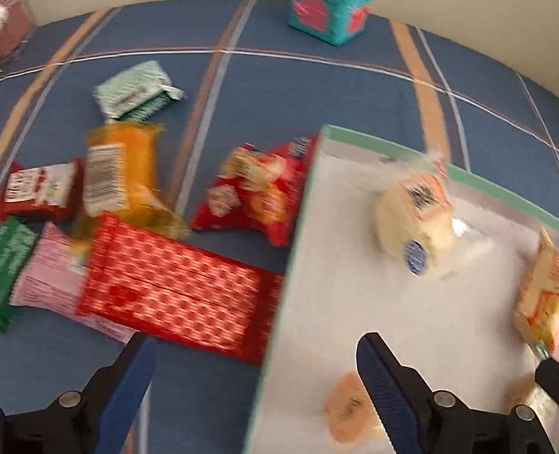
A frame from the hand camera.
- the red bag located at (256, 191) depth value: 6.7 inches
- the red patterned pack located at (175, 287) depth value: 6.3 inches
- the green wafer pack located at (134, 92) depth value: 8.8 inches
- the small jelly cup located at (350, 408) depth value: 5.7 inches
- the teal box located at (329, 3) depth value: 10.2 inches
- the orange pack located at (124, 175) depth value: 6.5 inches
